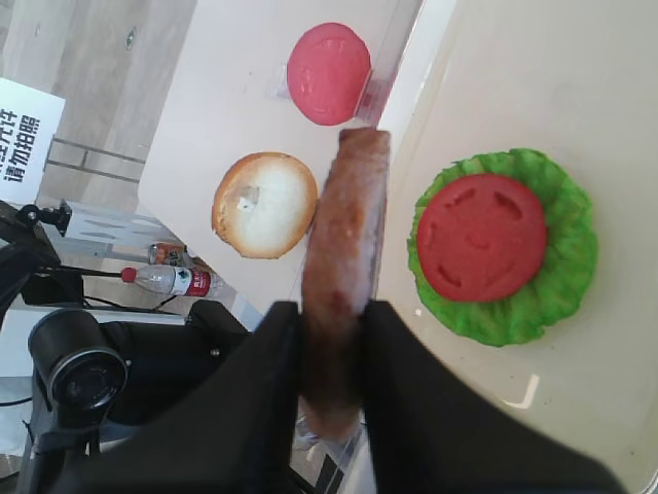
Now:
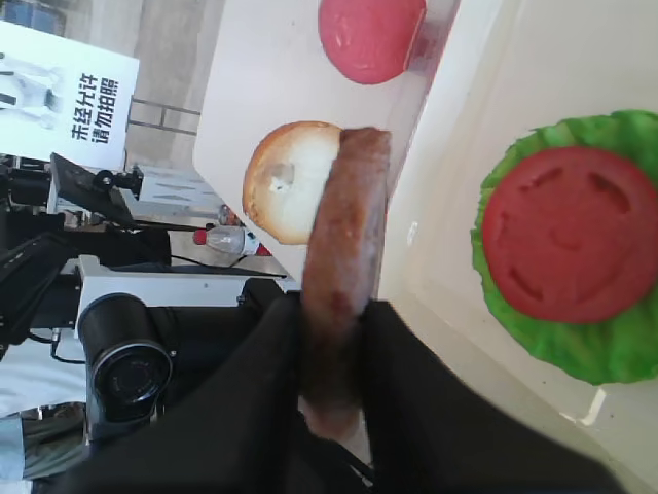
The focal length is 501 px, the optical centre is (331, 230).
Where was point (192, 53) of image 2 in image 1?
[121, 97]
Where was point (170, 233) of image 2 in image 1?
[84, 277]
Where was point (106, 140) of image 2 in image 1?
[20, 179]
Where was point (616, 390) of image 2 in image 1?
[515, 357]
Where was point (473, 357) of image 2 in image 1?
hidden
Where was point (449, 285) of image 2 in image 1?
[388, 289]
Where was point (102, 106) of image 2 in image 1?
[19, 144]
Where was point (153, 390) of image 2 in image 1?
[108, 397]
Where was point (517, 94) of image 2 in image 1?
[441, 138]
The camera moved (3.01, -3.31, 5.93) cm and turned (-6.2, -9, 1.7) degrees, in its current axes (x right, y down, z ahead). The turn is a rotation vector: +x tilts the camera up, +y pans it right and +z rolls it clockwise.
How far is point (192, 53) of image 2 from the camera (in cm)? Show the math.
In image 1: (121, 97)
Lens distortion: small
With the camera's turn undone = (121, 97) rotated by (6.2, 9, -1.7) degrees = (199, 51)
Parallax in x = 199 − 192 = 7 px, too small to triangulate
Estimated depth ≈ 338.4 cm
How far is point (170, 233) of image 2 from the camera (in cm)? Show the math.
In image 1: (84, 277)
Lens distortion: small
With the camera's turn undone = (84, 277) rotated by (6.2, 9, -1.7) degrees = (177, 227)
Parallax in x = 177 − 170 = 7 px, too small to triangulate
Estimated depth ≈ 260.7 cm
